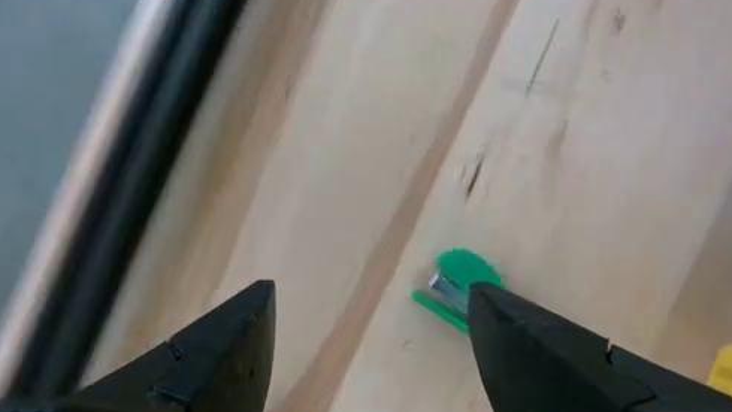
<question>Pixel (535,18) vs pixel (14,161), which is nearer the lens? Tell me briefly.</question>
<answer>Pixel (535,18), by the look of it.</answer>
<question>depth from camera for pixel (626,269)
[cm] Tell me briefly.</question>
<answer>It's about 16.6 centimeters away.</answer>
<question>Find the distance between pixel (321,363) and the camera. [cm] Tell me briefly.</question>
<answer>Maybe 17.4 centimeters.</answer>
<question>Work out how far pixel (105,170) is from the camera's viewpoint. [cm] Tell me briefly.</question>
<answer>Depth: 16.9 centimeters.</answer>
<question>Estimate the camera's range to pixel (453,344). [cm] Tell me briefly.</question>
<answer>The depth is 17.0 centimeters.</answer>
